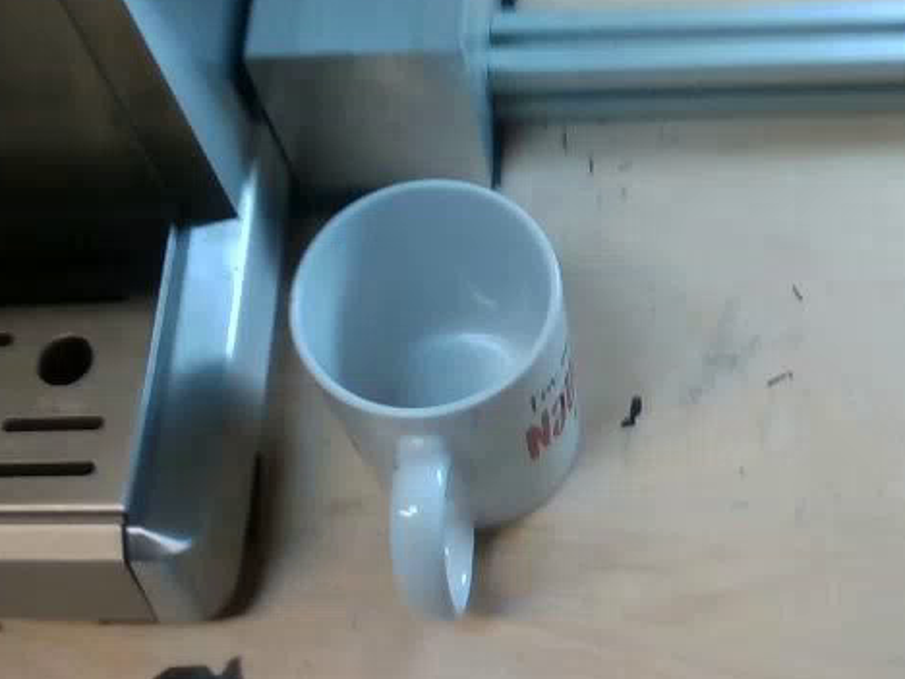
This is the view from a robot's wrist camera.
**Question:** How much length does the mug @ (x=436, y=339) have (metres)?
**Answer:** approx. 0.122 metres

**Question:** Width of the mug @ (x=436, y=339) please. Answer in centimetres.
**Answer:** approx. 7.2 centimetres

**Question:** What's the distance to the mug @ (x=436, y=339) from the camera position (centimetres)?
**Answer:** approx. 42.9 centimetres

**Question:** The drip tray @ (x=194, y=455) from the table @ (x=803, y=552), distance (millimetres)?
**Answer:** approx. 206 millimetres

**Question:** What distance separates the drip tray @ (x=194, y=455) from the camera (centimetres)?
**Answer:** approx. 38.2 centimetres

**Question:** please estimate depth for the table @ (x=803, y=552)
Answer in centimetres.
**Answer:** approx. 40.8 centimetres

